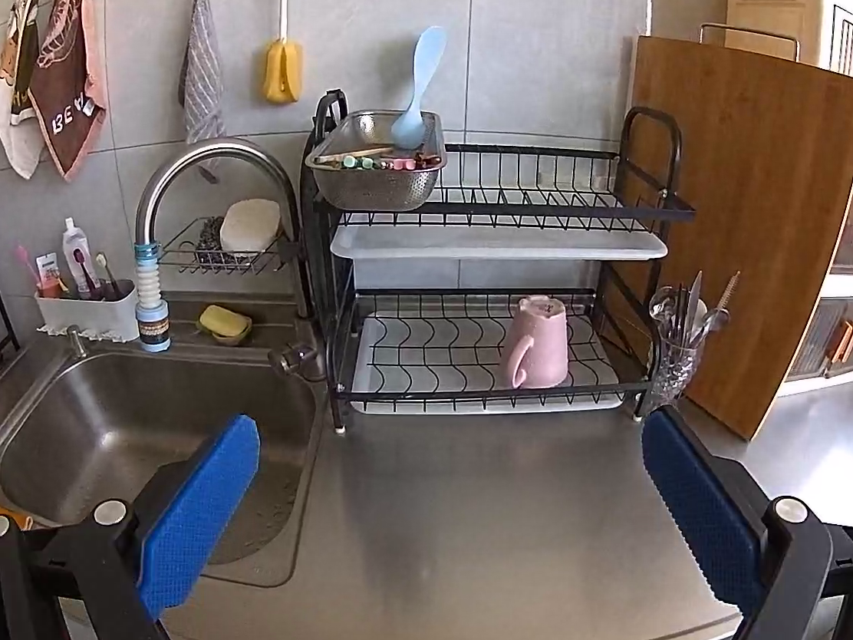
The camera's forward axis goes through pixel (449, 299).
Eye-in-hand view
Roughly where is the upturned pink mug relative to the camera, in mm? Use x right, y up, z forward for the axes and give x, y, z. (104, -76, 581)
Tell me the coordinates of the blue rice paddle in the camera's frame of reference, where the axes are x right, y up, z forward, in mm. (-46, 253, 575)
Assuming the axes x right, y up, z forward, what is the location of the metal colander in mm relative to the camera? (-63, 73, 382)
